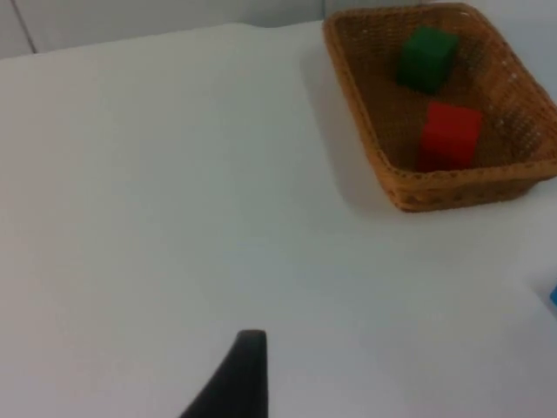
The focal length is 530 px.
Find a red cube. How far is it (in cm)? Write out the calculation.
Location: (451, 131)
Edges: (422, 135), (474, 146)
Size in the image = sqrt((474 - 422)**2 + (146 - 135)**2) = 53 px
Physical size ~ 4.7 cm
Depth = focal length * physical size / size in the image = 530 * 4.7 / 53 = 47.0 cm
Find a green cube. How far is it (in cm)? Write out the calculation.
Location: (428, 52)
Edges: (402, 51), (451, 67)
Size in the image = sqrt((451 - 402)**2 + (67 - 51)**2) = 52 px
Physical size ~ 6.2 cm
Depth = focal length * physical size / size in the image = 530 * 6.2 / 52 = 63.2 cm
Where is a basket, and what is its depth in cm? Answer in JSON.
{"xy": [490, 82], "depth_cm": 59.9}
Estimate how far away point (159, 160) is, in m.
0.56
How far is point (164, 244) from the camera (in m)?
0.49
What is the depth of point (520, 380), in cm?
41.3
